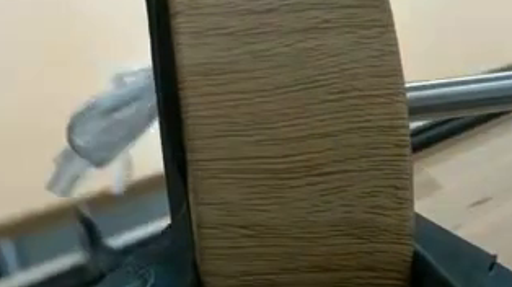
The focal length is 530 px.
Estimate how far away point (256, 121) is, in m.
0.079
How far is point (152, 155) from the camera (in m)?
0.618
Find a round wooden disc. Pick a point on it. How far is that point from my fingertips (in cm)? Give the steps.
Where the fingertips would meet: at (305, 223), depth ≈ 11.0 cm
Round wooden disc: at (273, 5), depth ≈ 8.2 cm
Forward = object depth - fingertip depth = 8.2 - 11.0 = -2.8 cm
Right of the fingertips ≈ -0.8 cm
Down from the fingertips ≈ -3.8 cm
Distance = √(forward² + right² + down²) = √((-2.8)² + (-0.8)² + (-3.8)²) = 4.8 cm
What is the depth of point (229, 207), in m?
0.077
